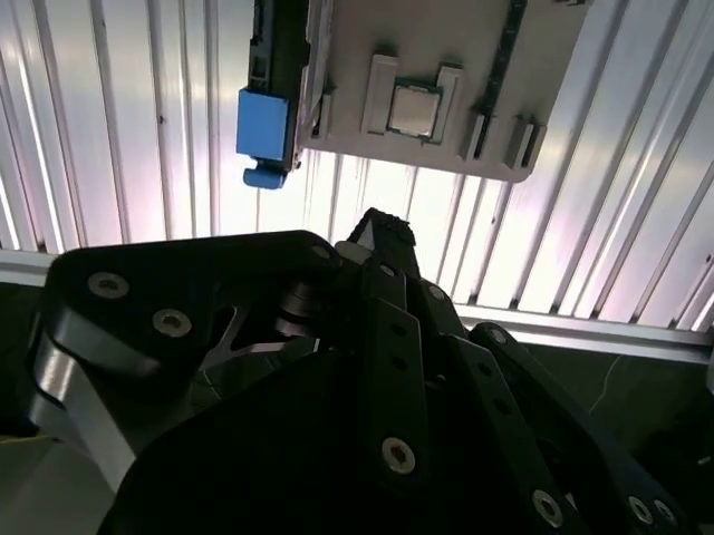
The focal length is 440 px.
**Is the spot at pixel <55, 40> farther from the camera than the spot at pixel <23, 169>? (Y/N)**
N

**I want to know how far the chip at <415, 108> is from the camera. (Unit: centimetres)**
31.7 centimeters

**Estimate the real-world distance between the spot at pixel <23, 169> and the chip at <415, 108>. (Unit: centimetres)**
32.5 centimeters

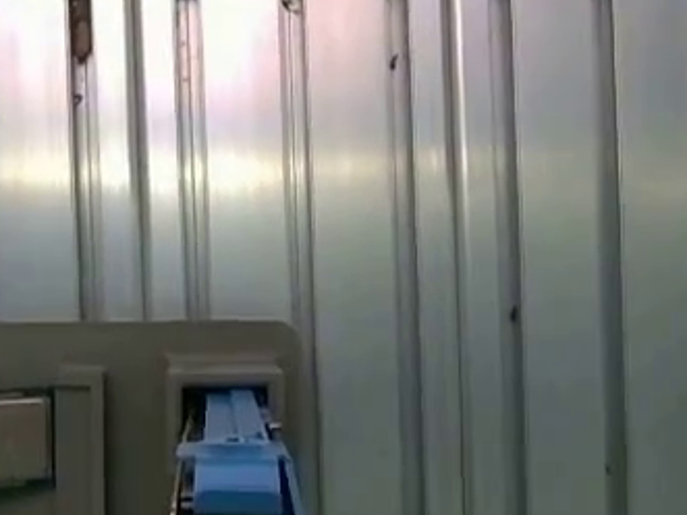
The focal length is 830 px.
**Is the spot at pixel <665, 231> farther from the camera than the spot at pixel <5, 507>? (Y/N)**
Y

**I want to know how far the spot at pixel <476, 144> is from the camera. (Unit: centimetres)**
32.7 centimeters

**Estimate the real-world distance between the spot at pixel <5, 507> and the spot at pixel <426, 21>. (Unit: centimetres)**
24.1 centimeters

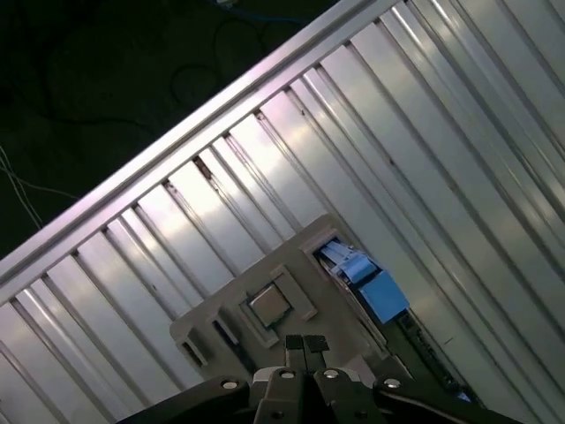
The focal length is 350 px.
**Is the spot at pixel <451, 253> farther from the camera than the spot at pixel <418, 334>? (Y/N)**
Y

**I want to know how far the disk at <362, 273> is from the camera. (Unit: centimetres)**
20.4 centimeters

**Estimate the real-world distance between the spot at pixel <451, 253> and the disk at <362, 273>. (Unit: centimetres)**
21.9 centimeters

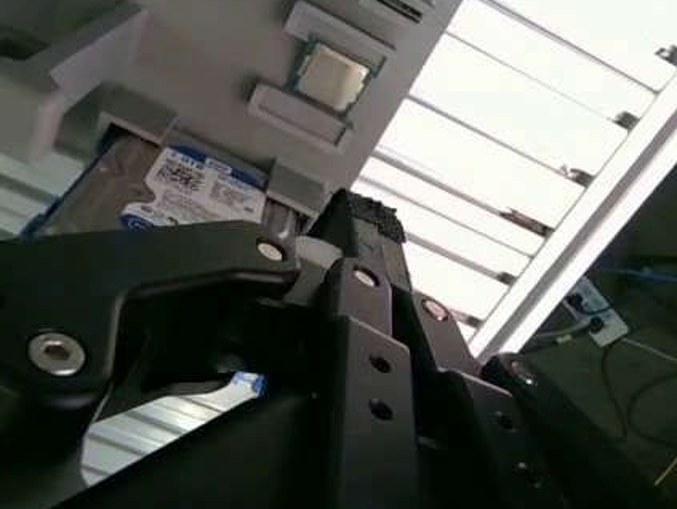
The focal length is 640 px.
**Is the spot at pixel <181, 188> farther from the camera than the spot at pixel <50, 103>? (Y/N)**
Y

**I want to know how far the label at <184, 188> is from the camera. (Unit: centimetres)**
31.1 centimeters

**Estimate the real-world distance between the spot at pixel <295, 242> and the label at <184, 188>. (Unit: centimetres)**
19.2 centimeters

